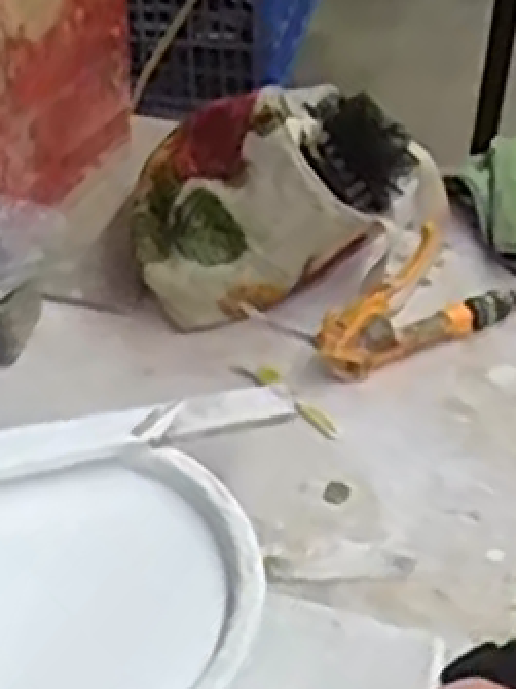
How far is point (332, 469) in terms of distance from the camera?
841 millimetres

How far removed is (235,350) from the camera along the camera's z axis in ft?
3.04

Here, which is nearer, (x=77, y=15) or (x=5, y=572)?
(x=5, y=572)

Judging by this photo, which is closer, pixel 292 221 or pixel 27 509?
pixel 27 509

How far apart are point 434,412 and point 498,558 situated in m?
0.13

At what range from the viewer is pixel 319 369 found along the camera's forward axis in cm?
91.3

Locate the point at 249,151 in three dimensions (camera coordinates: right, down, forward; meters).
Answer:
(-0.006, -0.140, 0.889)

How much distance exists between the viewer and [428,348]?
0.93 metres

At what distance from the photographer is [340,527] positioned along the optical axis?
0.80 metres

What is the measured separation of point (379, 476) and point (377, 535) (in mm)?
53

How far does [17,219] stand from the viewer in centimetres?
93.1

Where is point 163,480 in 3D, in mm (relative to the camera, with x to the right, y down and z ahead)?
(-55, 79, 719)

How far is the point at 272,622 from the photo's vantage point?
2.399ft

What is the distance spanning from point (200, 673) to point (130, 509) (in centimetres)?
12.0

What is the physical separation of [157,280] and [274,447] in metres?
0.17

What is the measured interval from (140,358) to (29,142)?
20.2cm

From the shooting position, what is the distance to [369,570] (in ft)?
2.55

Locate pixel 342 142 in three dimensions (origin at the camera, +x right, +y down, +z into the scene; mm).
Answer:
(66, -158, 966)

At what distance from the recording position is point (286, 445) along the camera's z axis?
2.790 ft

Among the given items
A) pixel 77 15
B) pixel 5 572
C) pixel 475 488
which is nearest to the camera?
pixel 5 572

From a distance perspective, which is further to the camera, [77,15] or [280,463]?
[77,15]

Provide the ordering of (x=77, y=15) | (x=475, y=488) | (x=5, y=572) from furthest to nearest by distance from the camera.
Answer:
(x=77, y=15) > (x=475, y=488) > (x=5, y=572)

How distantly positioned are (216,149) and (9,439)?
1.056 feet
